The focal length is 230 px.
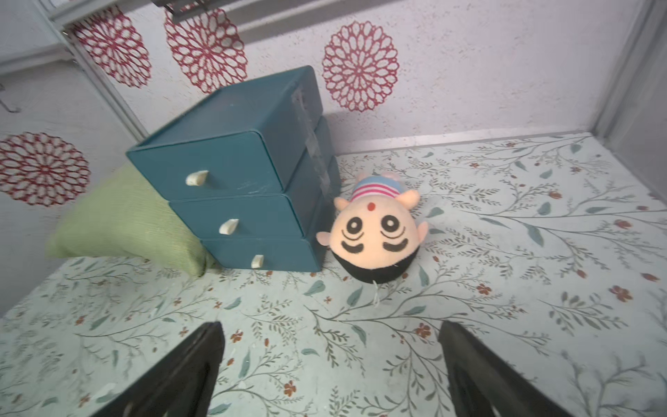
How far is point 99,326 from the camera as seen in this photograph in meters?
0.40

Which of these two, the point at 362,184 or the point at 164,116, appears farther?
the point at 164,116

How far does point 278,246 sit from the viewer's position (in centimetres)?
33.9

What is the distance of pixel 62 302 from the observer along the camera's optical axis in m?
0.47

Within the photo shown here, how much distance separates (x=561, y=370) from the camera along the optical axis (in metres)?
0.22

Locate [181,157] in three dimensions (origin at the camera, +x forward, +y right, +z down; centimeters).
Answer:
(26.0, -16.7, -4.8)

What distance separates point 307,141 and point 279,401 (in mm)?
295

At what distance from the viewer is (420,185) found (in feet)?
1.47

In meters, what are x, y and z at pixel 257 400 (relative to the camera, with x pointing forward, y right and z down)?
(0.264, -0.083, 0.207)

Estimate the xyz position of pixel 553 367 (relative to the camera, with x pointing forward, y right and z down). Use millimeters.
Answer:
(223, 214, 146)

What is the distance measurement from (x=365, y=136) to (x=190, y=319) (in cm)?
51.9

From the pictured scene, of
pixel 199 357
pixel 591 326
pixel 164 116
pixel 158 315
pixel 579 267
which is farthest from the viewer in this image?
pixel 164 116

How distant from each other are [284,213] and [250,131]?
0.10 metres

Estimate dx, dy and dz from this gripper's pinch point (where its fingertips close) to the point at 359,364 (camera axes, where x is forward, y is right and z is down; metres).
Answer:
(0.169, 0.032, 0.119)

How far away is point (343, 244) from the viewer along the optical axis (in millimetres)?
294

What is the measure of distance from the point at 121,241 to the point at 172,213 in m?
0.10

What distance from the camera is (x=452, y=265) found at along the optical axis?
0.32 meters

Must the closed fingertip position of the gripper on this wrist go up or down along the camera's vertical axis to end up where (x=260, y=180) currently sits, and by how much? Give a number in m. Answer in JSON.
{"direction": "up", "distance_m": 0.076}

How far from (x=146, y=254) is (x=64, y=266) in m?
0.37

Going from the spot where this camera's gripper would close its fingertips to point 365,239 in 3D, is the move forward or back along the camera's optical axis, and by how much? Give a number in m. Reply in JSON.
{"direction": "forward", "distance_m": 0.185}

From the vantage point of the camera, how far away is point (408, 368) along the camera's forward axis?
9.85 inches

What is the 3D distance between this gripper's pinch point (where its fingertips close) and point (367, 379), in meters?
0.20

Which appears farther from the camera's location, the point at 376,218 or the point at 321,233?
the point at 321,233

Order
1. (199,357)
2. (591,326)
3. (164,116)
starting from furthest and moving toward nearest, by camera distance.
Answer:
1. (164,116)
2. (591,326)
3. (199,357)

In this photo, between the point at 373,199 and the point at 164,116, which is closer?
the point at 373,199

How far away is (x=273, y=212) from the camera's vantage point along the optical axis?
296 millimetres

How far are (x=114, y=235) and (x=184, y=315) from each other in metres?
0.18
